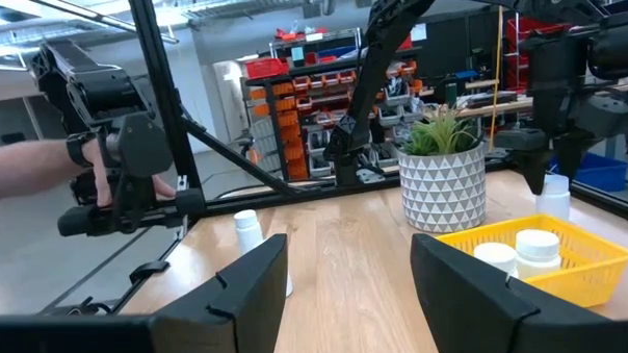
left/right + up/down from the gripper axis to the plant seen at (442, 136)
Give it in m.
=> right: 0.176 m / down: 0.048 m
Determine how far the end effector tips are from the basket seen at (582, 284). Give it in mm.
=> 323 mm
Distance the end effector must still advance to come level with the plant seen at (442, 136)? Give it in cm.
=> 40.2 cm
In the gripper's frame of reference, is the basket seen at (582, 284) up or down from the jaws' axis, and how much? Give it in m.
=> down: 0.139 m
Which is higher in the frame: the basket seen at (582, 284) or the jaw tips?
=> the jaw tips
